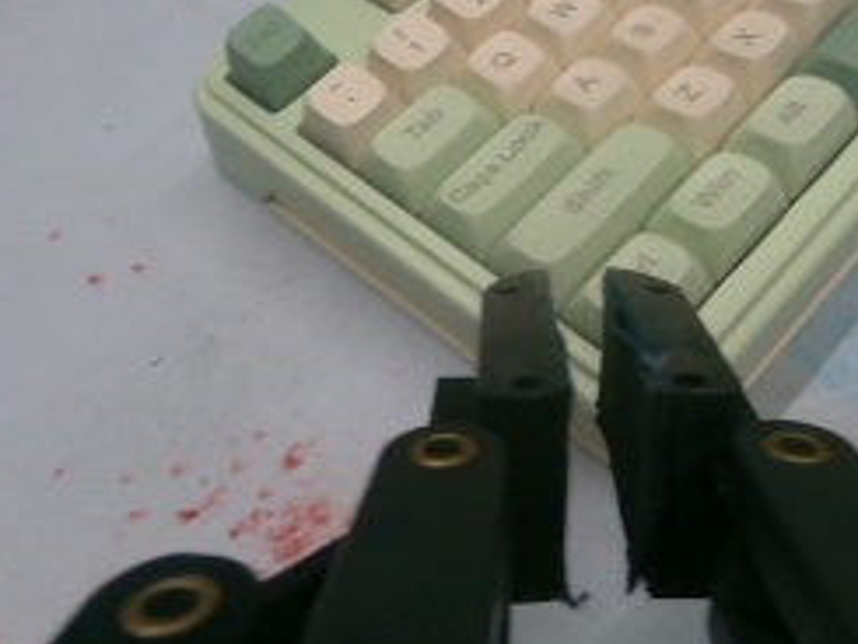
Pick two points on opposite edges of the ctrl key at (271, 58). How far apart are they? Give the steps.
Actual size ≈ 1.9 cm
Edges: (241, 89), (300, 30)
Apparent size = √((300 − 241)² + (89 − 30)²) = 83 px
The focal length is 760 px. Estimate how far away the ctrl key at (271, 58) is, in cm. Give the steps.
Depth = focal length × actual size / apparent size = 760 × 1.9 / 83 = 17.4 cm
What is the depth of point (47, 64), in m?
0.242
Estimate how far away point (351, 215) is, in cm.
15.6
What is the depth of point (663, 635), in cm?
13.2
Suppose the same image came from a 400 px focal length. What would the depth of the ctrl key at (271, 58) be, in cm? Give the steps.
Depth = focal length × actual size / apparent size = 400 × 1.9 / 83 = 9.2 cm
